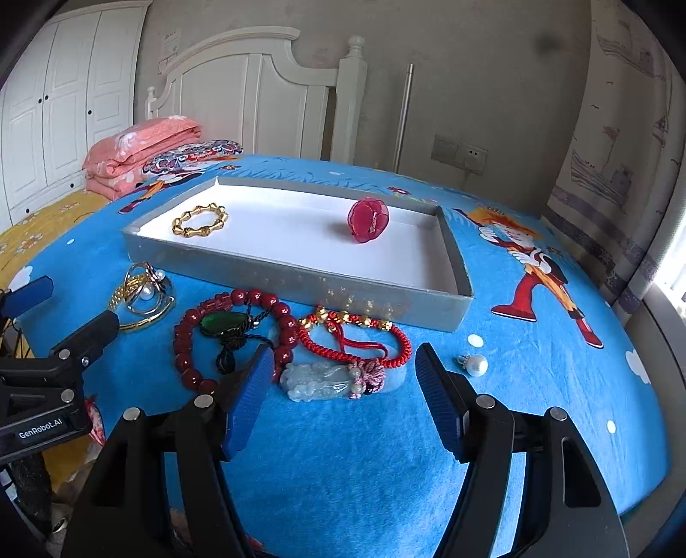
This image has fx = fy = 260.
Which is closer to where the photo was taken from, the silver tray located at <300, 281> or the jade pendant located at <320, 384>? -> jade pendant
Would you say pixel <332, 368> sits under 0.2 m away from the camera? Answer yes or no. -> Yes.
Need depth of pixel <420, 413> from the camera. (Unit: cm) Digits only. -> 12.3
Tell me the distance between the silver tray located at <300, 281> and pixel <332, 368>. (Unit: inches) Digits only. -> 2.4
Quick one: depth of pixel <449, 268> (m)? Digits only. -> 0.210
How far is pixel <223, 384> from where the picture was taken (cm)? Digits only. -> 8.0
